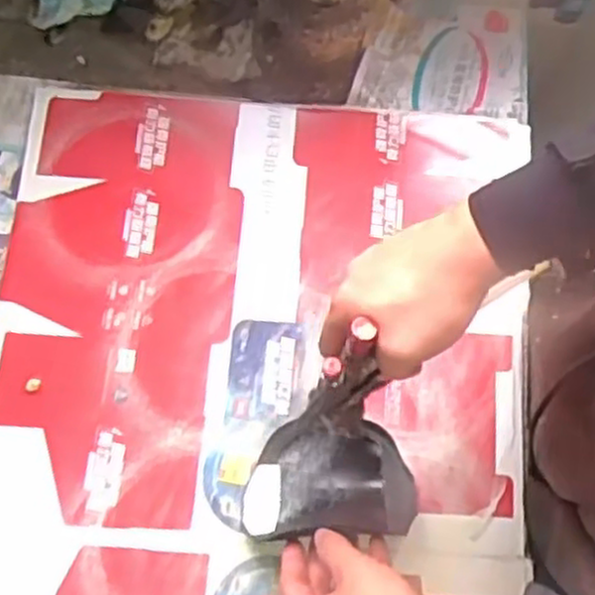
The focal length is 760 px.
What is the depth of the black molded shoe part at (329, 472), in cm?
62.2
